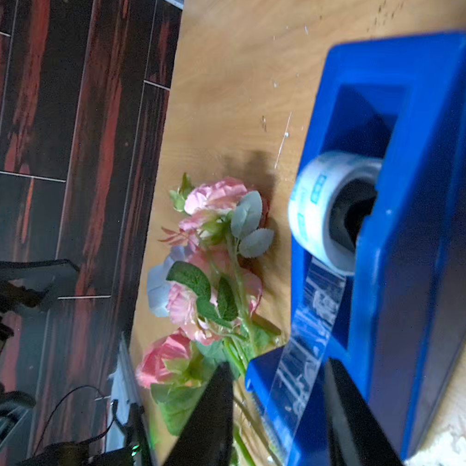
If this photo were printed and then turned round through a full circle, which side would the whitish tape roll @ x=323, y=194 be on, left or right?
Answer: right
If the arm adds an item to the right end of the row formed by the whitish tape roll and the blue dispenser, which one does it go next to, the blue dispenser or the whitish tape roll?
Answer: the blue dispenser
